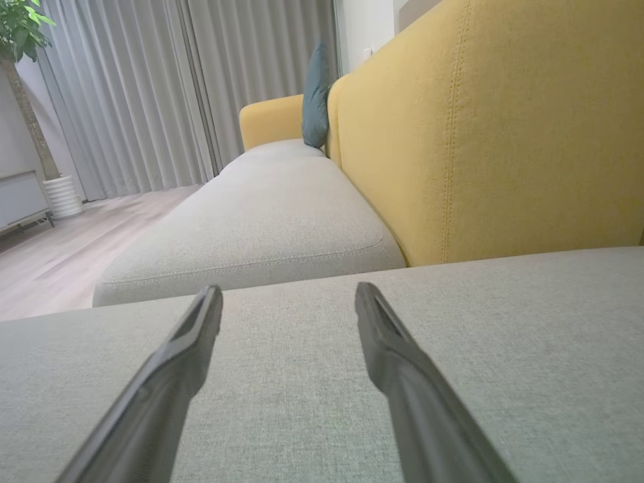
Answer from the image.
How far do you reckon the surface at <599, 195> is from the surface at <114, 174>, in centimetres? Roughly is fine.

410cm

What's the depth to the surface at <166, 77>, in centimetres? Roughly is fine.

325cm

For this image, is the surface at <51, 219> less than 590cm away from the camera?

yes

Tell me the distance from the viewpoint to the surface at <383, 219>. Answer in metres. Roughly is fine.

0.72m

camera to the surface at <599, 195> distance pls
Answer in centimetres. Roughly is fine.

46cm

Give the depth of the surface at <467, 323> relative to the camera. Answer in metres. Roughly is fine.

0.25m

